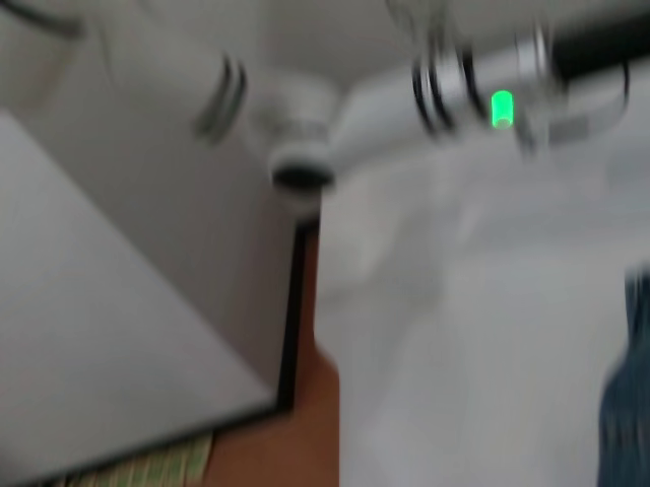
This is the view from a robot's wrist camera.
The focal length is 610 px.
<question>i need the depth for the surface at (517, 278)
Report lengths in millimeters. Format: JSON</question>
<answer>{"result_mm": 413}</answer>
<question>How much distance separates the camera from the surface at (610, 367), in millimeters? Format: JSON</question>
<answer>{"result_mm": 335}</answer>
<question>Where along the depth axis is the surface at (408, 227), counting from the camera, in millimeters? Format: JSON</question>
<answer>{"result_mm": 509}</answer>
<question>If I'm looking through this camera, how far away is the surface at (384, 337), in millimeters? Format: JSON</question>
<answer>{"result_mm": 434}</answer>
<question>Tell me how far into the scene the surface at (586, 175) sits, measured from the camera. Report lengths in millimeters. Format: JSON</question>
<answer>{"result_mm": 456}</answer>
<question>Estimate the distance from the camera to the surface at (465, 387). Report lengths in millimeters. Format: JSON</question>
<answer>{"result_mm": 371}</answer>
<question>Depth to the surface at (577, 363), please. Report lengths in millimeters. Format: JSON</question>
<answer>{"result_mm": 348}</answer>
